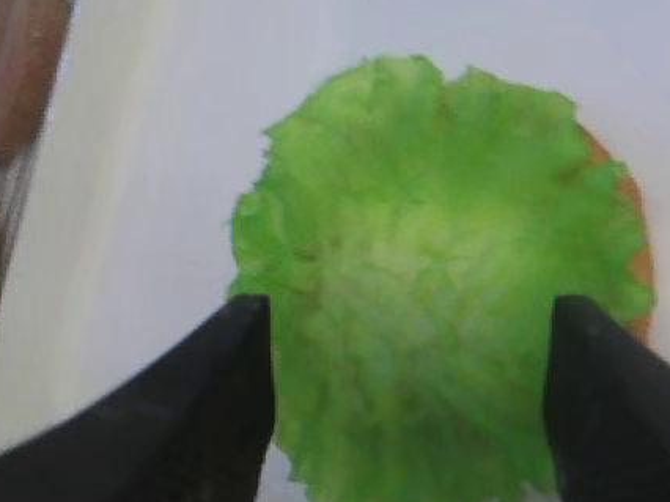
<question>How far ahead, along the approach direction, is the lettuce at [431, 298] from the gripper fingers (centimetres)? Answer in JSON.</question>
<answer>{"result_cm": 3.1}</answer>
